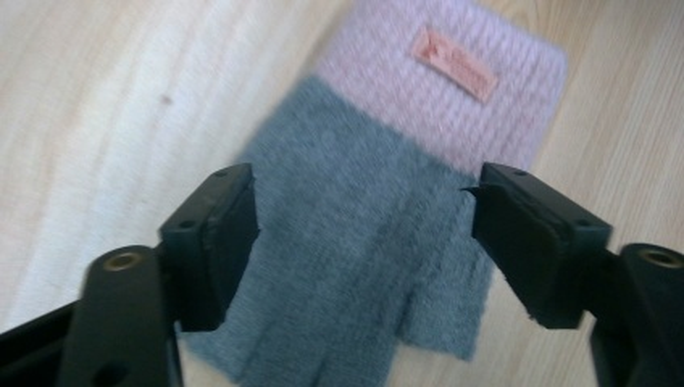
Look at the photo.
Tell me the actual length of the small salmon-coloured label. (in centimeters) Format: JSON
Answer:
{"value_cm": 4.0}
